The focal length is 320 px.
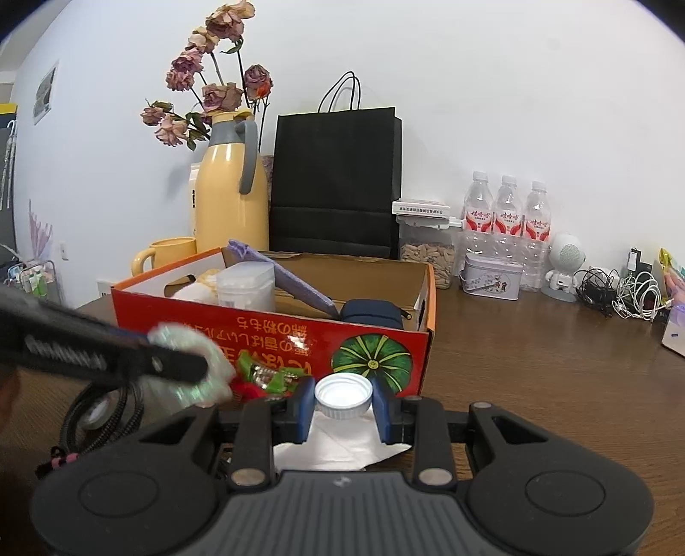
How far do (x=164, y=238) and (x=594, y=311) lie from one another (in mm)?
1171

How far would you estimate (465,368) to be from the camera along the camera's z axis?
307 mm

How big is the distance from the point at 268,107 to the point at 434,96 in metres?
0.400

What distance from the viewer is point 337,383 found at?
5.54 inches

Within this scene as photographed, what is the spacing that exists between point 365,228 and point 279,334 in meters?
0.394

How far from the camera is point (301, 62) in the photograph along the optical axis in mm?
598

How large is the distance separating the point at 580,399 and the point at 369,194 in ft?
1.565

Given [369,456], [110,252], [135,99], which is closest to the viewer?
[369,456]

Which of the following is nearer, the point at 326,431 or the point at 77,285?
the point at 326,431

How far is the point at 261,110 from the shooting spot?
662 mm

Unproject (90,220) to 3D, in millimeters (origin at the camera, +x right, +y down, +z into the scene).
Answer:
(-1084, -376, 1004)

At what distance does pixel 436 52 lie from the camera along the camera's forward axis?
0.508 m

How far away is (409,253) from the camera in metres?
0.562

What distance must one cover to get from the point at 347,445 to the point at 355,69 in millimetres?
740

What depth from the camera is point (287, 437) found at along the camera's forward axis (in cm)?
9.2

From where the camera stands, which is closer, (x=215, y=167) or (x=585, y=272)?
(x=215, y=167)

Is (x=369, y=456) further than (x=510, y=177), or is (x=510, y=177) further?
(x=510, y=177)

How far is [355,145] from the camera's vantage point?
1.776 feet

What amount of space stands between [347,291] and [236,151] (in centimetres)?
31.3

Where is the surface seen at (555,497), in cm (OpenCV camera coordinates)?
(4.0, 3.6, 4.2)

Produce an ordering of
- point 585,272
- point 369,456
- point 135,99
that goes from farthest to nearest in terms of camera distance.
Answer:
point 135,99
point 585,272
point 369,456

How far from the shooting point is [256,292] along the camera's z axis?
0.955 feet

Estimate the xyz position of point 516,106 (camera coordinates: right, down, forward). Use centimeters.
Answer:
(36.9, -43.1, 50.2)
